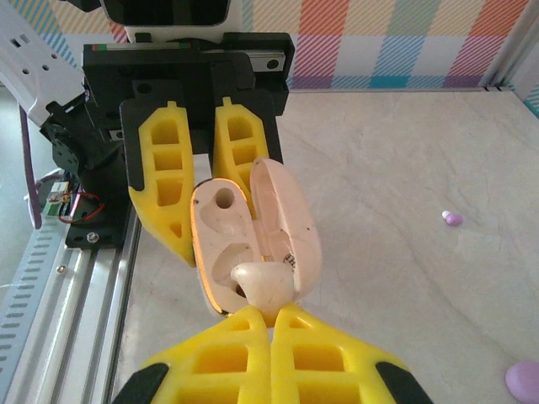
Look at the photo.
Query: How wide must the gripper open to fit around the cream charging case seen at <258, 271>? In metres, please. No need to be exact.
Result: 0.04
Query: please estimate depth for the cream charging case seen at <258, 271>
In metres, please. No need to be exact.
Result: 0.10
